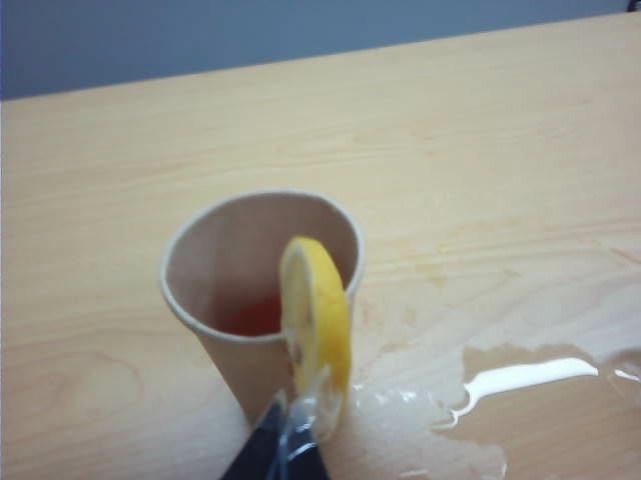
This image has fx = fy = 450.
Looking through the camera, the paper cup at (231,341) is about 14 cm away.
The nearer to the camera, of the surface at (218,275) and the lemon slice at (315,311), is the lemon slice at (315,311).
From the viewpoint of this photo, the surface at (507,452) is 20 cm away.
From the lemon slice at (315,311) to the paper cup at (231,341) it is 4 cm.
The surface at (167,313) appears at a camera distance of 26 cm.
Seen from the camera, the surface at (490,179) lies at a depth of 34 cm.
